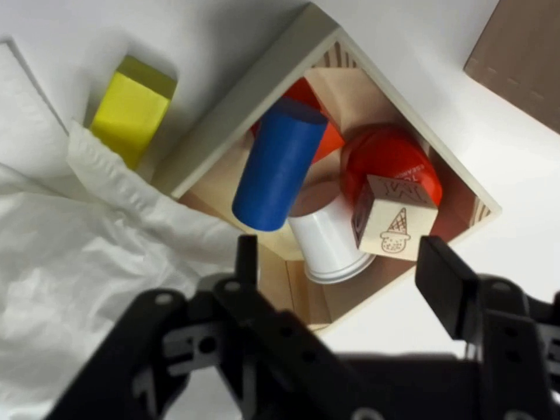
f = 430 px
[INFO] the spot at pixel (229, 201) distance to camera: 12 in
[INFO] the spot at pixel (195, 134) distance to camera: 10 in
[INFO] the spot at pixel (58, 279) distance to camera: 8 in
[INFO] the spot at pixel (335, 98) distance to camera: 10 in
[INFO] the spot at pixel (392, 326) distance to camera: 16 in
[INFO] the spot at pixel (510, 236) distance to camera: 13 in
